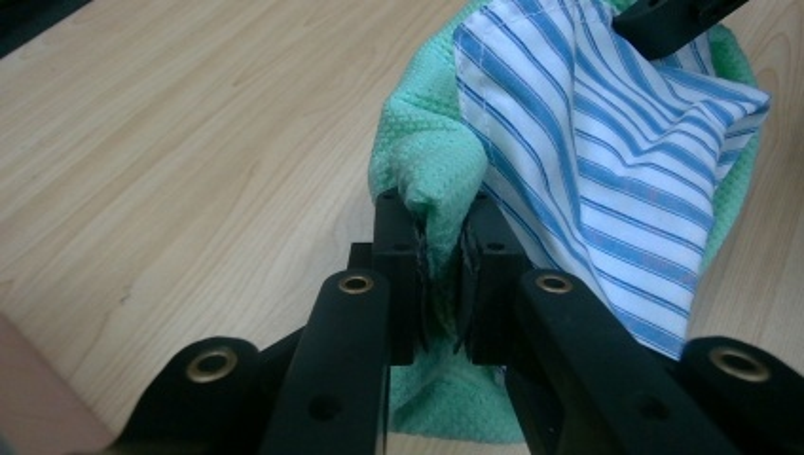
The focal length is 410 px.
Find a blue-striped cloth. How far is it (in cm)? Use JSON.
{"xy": [615, 131], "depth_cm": 11.5}
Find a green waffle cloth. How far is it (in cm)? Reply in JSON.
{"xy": [450, 404], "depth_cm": 9.7}
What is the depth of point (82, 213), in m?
0.246
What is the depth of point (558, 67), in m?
0.102
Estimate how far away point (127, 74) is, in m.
0.304
